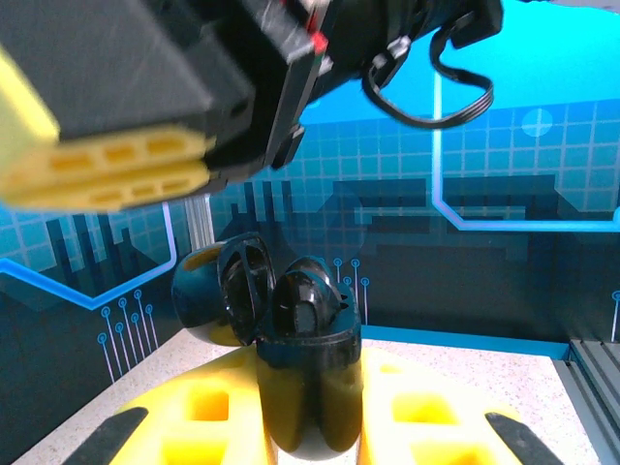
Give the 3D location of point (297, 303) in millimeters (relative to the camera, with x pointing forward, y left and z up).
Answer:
(67, 2, -13)

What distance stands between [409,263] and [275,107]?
66.4 centimetres

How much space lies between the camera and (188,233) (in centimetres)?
83.2

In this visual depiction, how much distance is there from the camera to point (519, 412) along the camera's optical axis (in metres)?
0.506

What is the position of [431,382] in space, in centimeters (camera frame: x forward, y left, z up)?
(7.0, -2.3, -2.8)

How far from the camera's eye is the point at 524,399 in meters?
0.528

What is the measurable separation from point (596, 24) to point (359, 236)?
485 mm

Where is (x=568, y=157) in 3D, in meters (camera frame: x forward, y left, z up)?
(0.595, -0.411, 0.119)

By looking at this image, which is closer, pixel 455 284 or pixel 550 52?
pixel 550 52

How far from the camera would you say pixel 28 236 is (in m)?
0.512

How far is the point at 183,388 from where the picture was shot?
0.222ft

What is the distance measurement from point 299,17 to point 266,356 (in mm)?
75

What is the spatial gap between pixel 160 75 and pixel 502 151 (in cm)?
64.9

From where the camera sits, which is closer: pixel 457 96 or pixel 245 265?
pixel 245 265

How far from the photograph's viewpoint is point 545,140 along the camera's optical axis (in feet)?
1.962

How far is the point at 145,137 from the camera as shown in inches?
3.48

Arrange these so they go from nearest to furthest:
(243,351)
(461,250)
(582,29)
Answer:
(243,351) < (582,29) < (461,250)

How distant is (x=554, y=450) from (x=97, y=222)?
717 mm

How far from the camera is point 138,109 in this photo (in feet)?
0.275

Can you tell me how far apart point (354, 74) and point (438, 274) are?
634 mm

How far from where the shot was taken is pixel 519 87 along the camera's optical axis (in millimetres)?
590

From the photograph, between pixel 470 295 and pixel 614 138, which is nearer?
pixel 614 138

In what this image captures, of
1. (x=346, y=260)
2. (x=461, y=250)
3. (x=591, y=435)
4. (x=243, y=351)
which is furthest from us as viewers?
(x=346, y=260)
